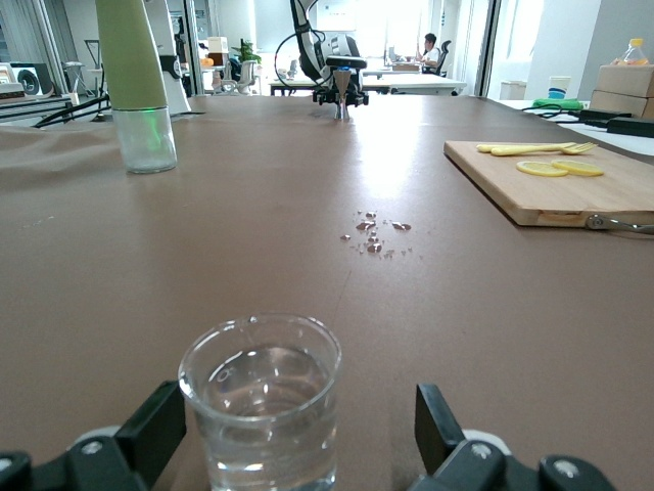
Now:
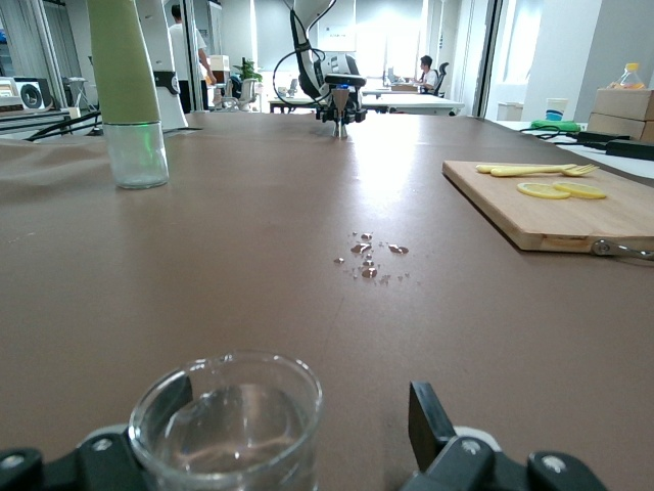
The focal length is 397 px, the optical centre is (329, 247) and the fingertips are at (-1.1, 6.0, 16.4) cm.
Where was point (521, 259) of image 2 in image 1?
[518, 234]
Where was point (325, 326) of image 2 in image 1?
[334, 296]
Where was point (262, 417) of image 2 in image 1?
[288, 371]
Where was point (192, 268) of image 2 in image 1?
[206, 247]
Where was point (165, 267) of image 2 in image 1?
[180, 247]
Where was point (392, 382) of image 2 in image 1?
[398, 343]
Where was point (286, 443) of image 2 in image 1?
[312, 393]
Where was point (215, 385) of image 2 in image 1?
[244, 343]
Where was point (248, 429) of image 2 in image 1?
[277, 381]
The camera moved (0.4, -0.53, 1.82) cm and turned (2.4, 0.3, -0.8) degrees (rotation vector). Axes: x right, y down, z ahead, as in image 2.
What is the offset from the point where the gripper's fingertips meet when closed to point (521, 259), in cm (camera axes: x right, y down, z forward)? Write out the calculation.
In image 1: (518, 234)
Lens distortion: small
Corrected for the turn = (518, 234) rotated by (-2.4, -0.3, 0.8) degrees = (515, 253)
Disparity in x = 515 - 521 = -6 px, too small to triangulate
Depth by eye ≈ 33.5 cm
Right of the camera = (x - centre x) × depth / focal length = (521 - 329) × 33.5 / 397 = 16.2 cm
Down from the camera = (y - centre y) × depth / focal length = (259 - 247) × 33.5 / 397 = 1.0 cm
From the fingertips = (right, down, depth) - fingertips = (16.2, 1.0, 33.5) - (-1.1, 6.0, 16.4) = (17.3, -5.0, 17.1) cm
Would the fingertips close on that exact spot? no
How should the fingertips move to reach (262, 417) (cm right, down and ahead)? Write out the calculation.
In image 1: (288, 371)
Lens distortion: small
Corrected for the turn = (288, 371) rotated by (-2.4, -0.3, 0.8) degrees = (283, 389)
Disparity in y = 389 - 417 = -28 px
Pixels from centre = 389 - 247 = 142 px
Depth = (focal length × move down - pixels from centre × move ahead) / disparity = (397 × (-0.53) - 142 × 1.82) / (-28) = (-210.41 - 258.44) / (-28) = -468.85 / (-28) = 16.7 cm
Right of the camera = (x - centre x) × depth / focal length = (262 - 329) × 16.7 / 397 = -2.8 cm
Down from the camera = (y - centre y) × depth / focal length = (417 - 247) × 16.7 / 397 = 7.2 cm
From the fingertips = (right, down, depth) - fingertips = (-2.8, 7.2, 16.7) - (-1.1, 6.0, 16.4) = (-1.7, 1.2, 0.3) cm
Would the fingertips close on that exact spot? maybe
